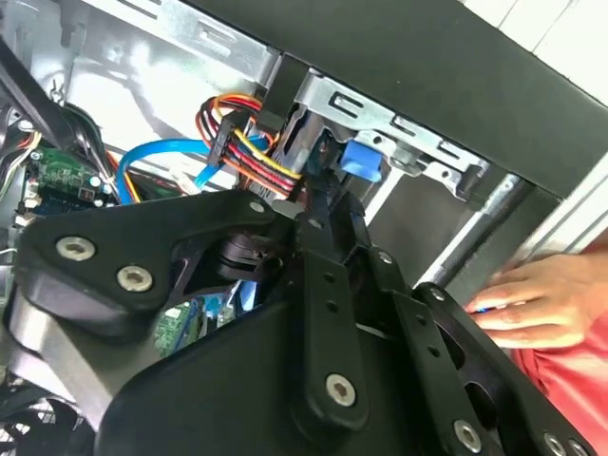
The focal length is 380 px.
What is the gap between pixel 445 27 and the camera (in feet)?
0.377

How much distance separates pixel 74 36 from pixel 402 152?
18.5 centimetres

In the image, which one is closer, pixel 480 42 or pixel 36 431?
pixel 480 42

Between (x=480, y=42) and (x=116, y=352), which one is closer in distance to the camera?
(x=116, y=352)

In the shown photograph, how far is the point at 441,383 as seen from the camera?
0.074 m

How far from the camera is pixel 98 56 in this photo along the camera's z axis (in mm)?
261

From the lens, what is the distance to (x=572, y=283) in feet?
1.265

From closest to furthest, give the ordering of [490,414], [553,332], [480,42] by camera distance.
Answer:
[490,414] → [480,42] → [553,332]

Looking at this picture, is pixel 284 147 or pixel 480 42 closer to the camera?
pixel 480 42

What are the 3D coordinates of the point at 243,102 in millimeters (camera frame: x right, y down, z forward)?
(-27, -57, 172)

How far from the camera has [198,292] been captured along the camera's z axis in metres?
0.098

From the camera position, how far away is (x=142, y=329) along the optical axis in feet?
0.221

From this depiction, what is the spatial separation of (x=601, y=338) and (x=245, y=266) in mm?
624

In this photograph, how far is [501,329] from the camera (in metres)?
0.384

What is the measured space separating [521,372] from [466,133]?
0.082 metres

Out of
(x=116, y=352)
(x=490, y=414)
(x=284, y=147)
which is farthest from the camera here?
(x=284, y=147)

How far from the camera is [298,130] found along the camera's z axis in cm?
18.0

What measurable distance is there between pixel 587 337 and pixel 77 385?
66.8cm

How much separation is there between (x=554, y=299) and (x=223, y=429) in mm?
415

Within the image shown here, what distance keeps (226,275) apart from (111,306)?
45mm

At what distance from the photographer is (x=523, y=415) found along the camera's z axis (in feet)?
0.263

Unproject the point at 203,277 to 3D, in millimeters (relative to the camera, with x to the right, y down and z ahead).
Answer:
(-26, 14, 101)

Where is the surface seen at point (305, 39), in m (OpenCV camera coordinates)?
(0.001, -0.056, 0.113)
